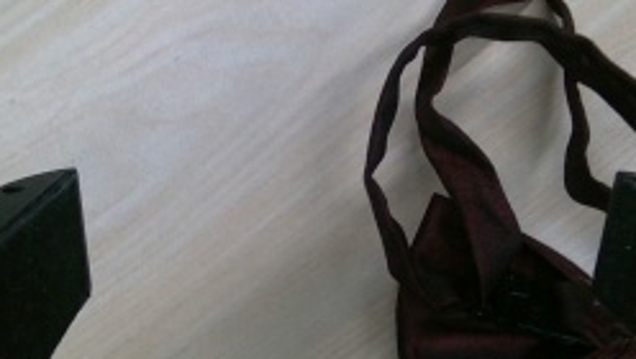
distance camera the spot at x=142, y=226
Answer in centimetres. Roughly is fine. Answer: 16
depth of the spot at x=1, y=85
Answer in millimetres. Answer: 164
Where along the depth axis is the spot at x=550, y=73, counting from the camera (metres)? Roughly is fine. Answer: 0.16
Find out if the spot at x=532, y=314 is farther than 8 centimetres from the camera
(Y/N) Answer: Y.
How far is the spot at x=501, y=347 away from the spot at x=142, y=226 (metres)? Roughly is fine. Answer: 0.10
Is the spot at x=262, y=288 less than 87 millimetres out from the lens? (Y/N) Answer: N.
